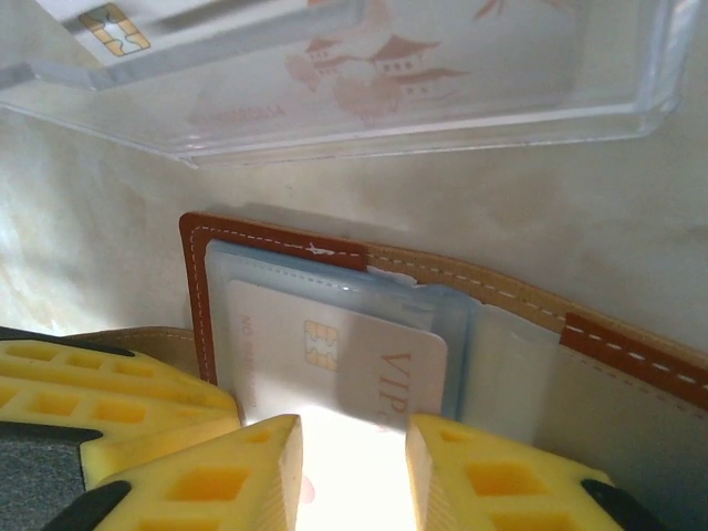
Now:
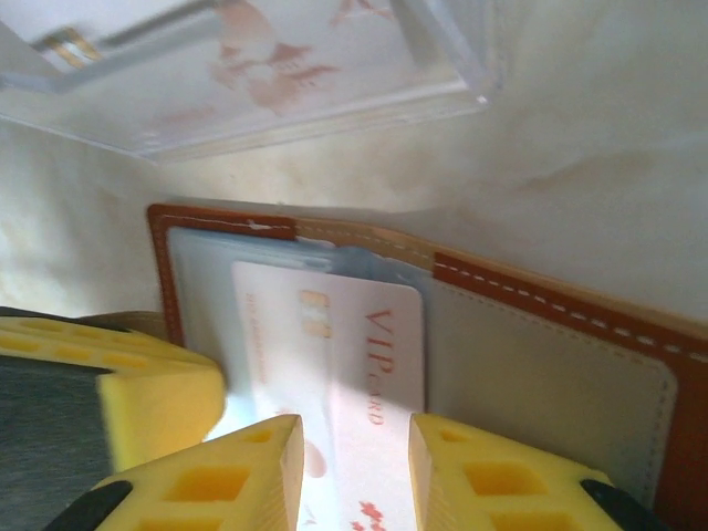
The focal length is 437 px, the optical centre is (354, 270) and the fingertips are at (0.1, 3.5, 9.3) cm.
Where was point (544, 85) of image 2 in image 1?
out of view
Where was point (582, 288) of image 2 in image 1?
out of view
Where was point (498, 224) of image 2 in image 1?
[636, 276]
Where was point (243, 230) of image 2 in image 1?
[301, 253]
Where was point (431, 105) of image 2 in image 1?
[573, 127]
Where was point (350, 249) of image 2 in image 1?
[435, 288]
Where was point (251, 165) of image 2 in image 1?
[316, 178]
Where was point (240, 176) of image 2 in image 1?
[300, 189]
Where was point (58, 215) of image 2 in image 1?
[75, 212]
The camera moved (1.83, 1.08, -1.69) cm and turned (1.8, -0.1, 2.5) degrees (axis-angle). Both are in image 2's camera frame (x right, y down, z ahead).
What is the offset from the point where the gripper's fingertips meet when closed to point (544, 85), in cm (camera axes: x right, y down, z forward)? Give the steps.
Same point in image 1: out of view, so can't triangulate
Estimated depth ≈ 7.9 cm
Right of the camera = (x - centre x) * depth / focal length = (544 - 354) * 7.9 / 437 = 3.4 cm
Down from the camera = (y - centre y) * depth / focal length = (85 - 270) * 7.9 / 437 = -3.3 cm
From the fingertips = (right, down, depth) - fingertips = (3.4, -3.3, 7.9) - (0.1, 3.5, 9.3) = (3.3, -6.8, -1.4) cm
Between the fingers? no
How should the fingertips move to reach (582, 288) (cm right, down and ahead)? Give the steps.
Same point in image 1: out of view, so can't triangulate
Estimated depth ≈ 8.6 cm
Right of the camera = (x - centre x) * depth / focal length = (582 - 354) * 8.6 / 437 = 4.5 cm
Down from the camera = (y - centre y) * depth / focal length = (288 - 270) * 8.6 / 437 = 0.4 cm
From the fingertips = (right, down, depth) - fingertips = (4.5, 0.4, 8.6) - (0.1, 3.5, 9.3) = (4.4, -3.1, -0.7) cm
Between the fingers? no
